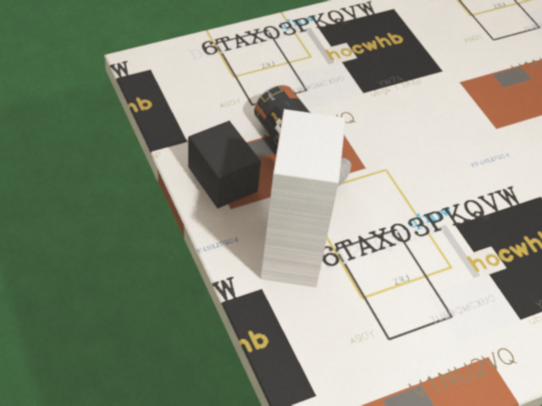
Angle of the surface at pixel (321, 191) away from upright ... 0 degrees
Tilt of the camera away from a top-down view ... 38 degrees
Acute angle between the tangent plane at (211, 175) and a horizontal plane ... 89 degrees
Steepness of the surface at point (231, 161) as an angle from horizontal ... 0 degrees
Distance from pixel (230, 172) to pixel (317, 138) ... 150 mm
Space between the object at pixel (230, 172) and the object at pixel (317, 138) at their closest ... 38 mm
